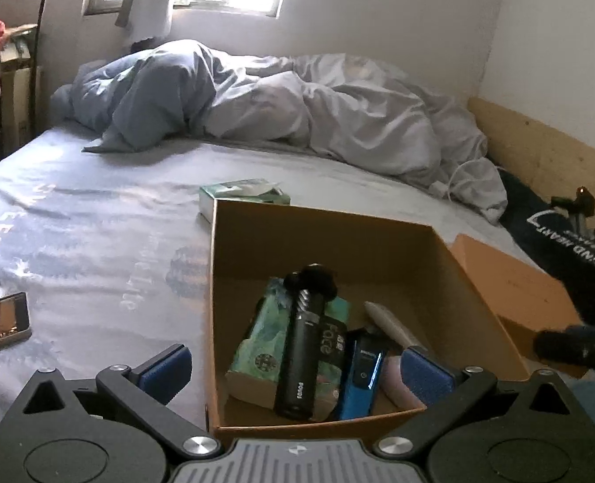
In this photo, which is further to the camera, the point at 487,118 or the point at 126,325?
the point at 487,118

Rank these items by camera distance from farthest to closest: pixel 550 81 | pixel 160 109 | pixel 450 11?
pixel 450 11, pixel 550 81, pixel 160 109

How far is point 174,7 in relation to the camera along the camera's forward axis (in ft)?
3.620

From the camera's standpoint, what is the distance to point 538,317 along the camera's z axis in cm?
41.3

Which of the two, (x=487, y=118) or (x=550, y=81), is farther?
(x=487, y=118)

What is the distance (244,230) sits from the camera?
368mm

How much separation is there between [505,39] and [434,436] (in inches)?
73.94

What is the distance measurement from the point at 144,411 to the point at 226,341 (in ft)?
0.881

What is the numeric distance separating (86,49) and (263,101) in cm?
96.6

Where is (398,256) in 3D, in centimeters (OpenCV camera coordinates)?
(13.7, 1.9, 43.2)

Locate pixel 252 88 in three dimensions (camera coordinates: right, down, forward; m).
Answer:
(-0.140, -0.474, 0.934)

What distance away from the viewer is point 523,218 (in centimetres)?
85.3

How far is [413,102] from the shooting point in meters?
1.054

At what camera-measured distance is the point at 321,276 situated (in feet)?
1.012

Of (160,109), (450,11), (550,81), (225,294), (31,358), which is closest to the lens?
(31,358)

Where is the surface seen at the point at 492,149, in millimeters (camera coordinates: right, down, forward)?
(882, -441, 1277)

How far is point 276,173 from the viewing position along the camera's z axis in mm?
798

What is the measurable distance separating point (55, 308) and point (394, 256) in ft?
1.432

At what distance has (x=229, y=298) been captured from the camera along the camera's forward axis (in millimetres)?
377

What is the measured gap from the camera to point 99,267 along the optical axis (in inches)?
14.90

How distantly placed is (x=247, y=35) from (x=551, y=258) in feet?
4.561

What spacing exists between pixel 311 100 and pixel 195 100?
0.371m

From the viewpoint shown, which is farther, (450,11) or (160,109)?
(450,11)
